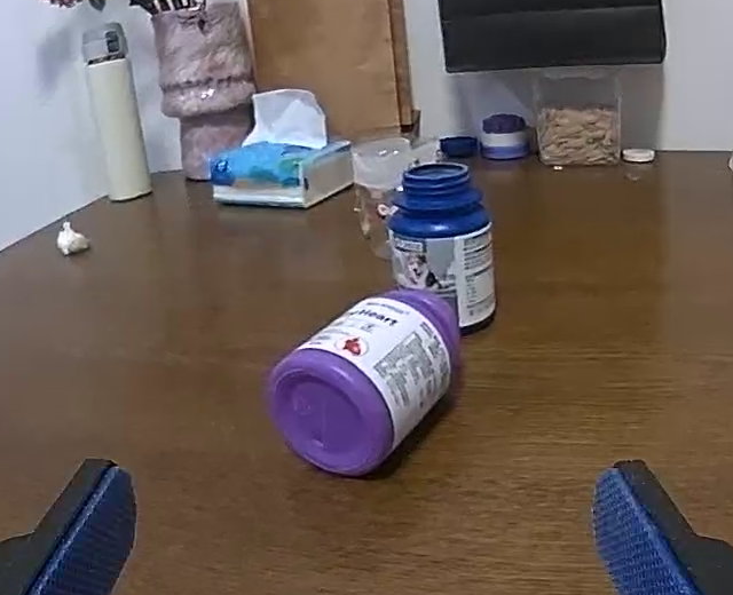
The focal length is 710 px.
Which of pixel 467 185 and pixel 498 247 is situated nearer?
pixel 467 185

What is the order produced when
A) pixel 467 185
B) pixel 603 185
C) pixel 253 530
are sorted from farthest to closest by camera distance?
1. pixel 603 185
2. pixel 467 185
3. pixel 253 530

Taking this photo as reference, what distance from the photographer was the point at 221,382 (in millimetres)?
411

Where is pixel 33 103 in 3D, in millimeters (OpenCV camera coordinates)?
(-582, -336, 1099)

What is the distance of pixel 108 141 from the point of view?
2.836 ft

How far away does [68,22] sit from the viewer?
1017 millimetres

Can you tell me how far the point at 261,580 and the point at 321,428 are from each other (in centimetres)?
7.5

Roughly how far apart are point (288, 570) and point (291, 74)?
29.52 inches

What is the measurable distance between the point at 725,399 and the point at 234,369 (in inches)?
11.18

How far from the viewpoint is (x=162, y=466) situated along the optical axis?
0.337 m

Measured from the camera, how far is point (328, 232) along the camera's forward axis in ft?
2.130

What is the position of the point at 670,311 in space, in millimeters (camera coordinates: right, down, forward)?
(197, 10, 426)

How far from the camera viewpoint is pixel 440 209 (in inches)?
15.91

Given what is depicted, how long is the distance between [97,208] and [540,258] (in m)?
0.584

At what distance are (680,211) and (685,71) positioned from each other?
0.987 feet

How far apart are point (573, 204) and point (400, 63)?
34.5cm

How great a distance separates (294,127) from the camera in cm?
77.3

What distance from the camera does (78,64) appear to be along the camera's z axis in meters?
1.044

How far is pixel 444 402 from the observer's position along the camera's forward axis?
1.204 ft

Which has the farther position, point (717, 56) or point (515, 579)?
point (717, 56)

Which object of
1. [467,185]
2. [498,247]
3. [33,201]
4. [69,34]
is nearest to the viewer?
[467,185]

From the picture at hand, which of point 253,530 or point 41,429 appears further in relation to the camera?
point 41,429

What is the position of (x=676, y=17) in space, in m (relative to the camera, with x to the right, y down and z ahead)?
(0.387, -0.346, 0.767)
